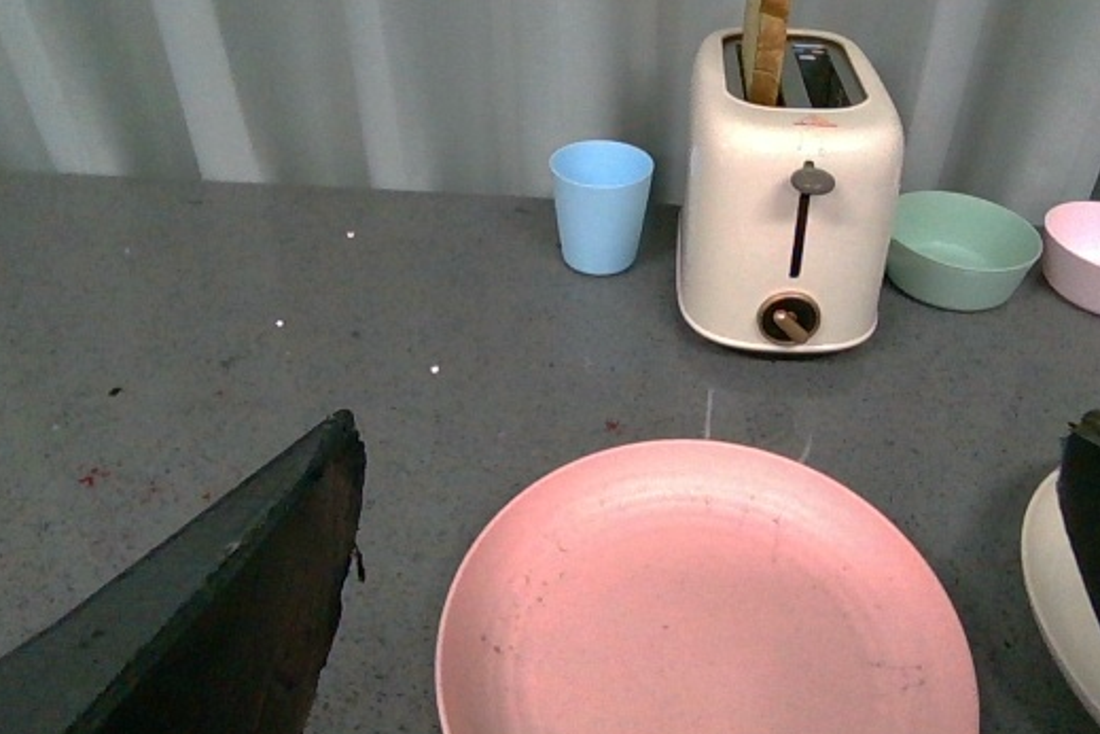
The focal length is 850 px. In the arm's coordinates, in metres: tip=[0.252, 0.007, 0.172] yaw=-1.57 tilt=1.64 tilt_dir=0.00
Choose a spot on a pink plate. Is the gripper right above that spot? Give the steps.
Pink plate: at (702, 614)
Going straight down, the gripper lands: below the picture
Offset right in the picture: about 0.032 m
Offset up in the picture: about 0.206 m
Picture right, in the arm's axes = (cos(yaw), sin(yaw)) = (cos(-1.57), sin(-1.57)) = (0.001, -1.000)
Picture up, in the arm's axes = (-sin(yaw), cos(yaw)) = (1.000, 0.001)
Move = offset right * picture right + offset up * picture up = 0.032 * (0.001, -1.000) + 0.206 * (1.000, 0.001) = (0.206, -0.032) m
New position = tip + move = (0.252, 0.007) + (0.206, -0.032) = (0.458, -0.025) m
Distance to move = sqrt(0.206^2 + (-0.032)^2) = 0.208 m
Lined up (within 0.02 m)? 0.208 >= 0.02, so no
